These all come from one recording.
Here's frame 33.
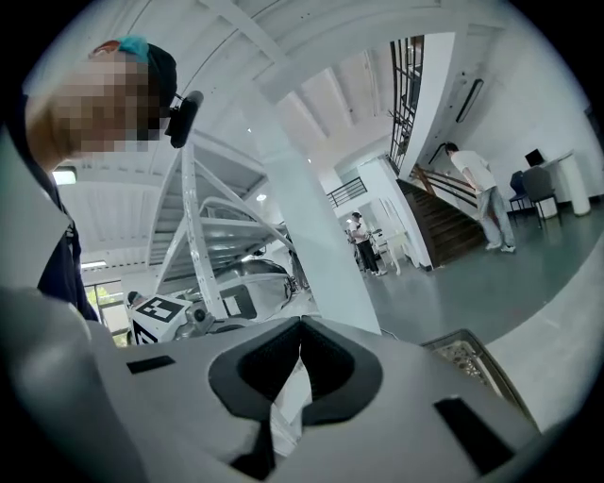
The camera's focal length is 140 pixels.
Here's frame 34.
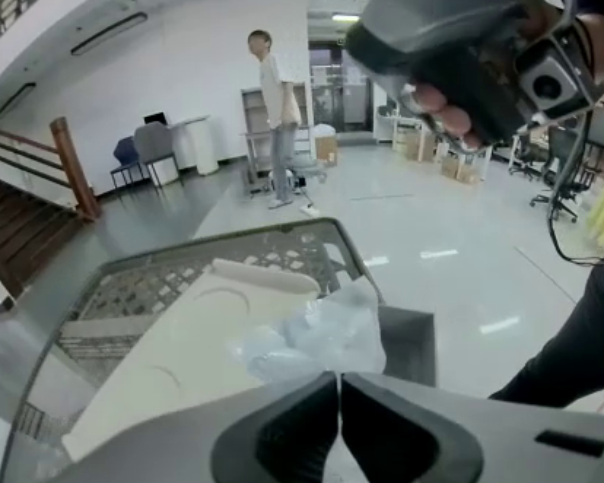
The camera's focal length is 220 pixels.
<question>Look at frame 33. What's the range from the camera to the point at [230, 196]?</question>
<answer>The z-distance from the camera to the point at [230, 196] is 53.5 cm.</answer>
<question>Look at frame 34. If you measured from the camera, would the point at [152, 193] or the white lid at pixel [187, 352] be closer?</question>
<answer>From the camera's viewpoint, the closer of the point at [152, 193] and the white lid at pixel [187, 352] is the white lid at pixel [187, 352].</answer>
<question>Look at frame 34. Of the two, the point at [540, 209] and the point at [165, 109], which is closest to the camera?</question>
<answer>Between the point at [165, 109] and the point at [540, 209], the nearer to the camera turns out to be the point at [540, 209].</answer>
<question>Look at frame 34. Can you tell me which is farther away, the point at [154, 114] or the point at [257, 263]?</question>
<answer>Checking the point at [154, 114] against the point at [257, 263], the farther from the camera turns out to be the point at [154, 114].</answer>
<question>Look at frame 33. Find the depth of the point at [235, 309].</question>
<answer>The z-distance from the camera to the point at [235, 309] is 52.7 cm.</answer>
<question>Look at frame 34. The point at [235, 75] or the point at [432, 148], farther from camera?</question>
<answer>For the point at [235, 75] versus the point at [432, 148], the deeper object is the point at [432, 148].</answer>
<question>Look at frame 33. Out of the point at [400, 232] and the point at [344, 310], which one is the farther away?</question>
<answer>Between the point at [400, 232] and the point at [344, 310], the one lying at greater depth is the point at [400, 232].</answer>
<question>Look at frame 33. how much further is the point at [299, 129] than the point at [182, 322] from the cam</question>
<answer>The additional distance from the camera to the point at [299, 129], beyond the point at [182, 322], is 384.9 cm.</answer>
